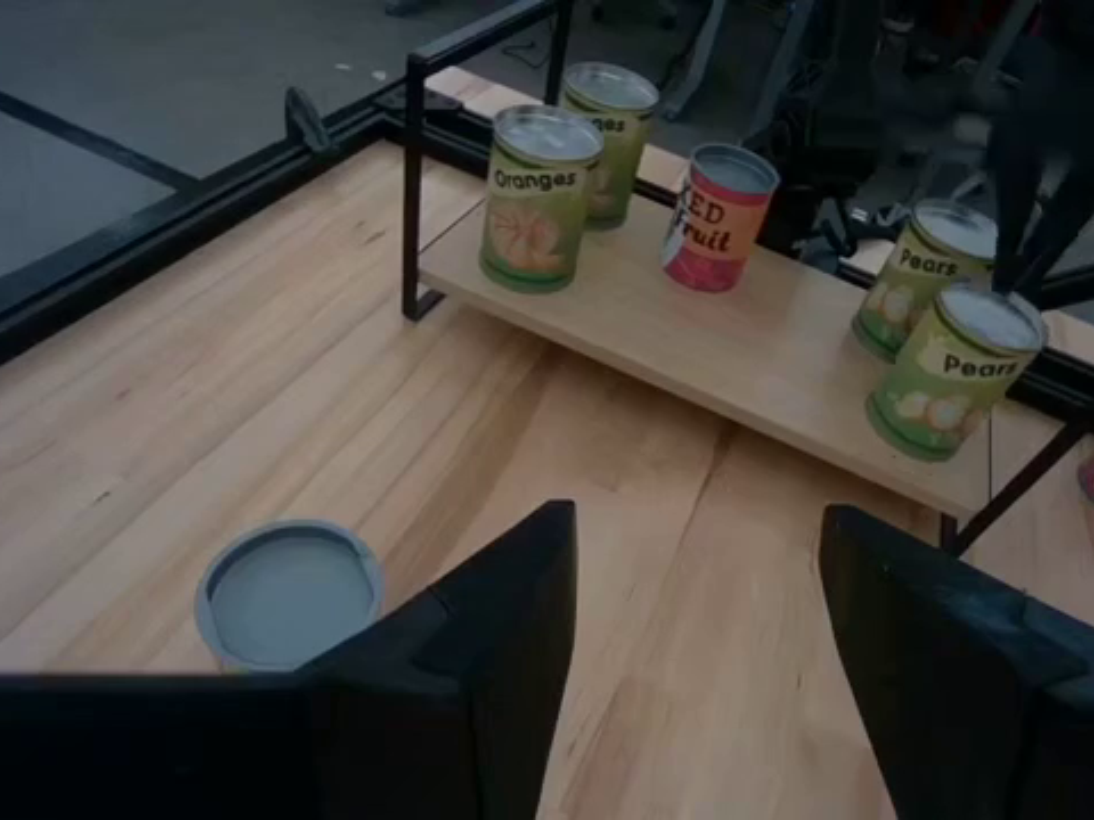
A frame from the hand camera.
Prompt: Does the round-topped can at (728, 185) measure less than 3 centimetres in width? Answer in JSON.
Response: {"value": false}

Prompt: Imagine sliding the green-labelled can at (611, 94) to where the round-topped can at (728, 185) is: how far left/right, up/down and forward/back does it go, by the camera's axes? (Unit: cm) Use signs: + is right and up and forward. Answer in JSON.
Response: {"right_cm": 7.9, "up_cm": -6.7, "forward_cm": -1.1}

